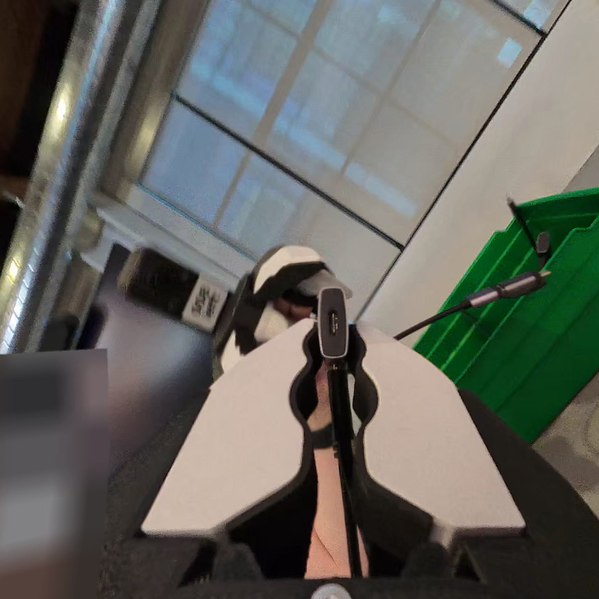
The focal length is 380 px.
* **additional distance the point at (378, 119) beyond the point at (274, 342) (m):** 2.7
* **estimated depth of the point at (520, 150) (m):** 2.6
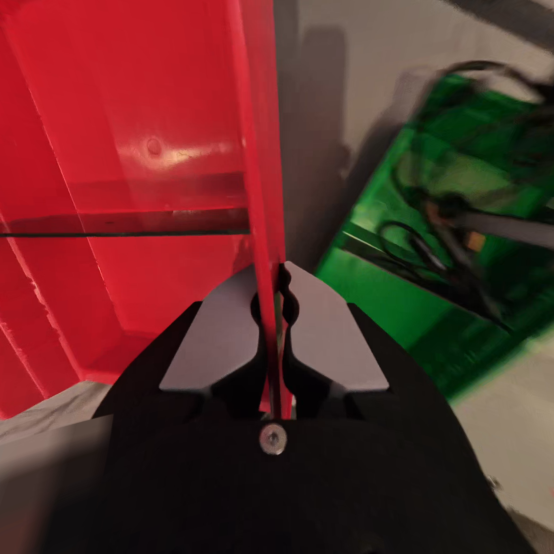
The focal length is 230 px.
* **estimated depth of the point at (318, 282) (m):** 0.1
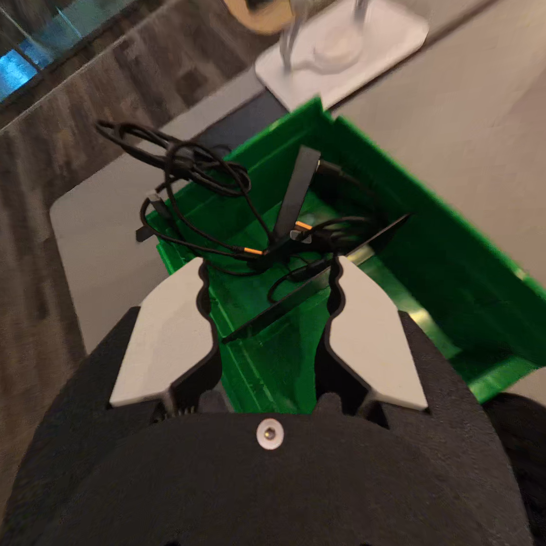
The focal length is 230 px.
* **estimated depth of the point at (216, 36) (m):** 1.6
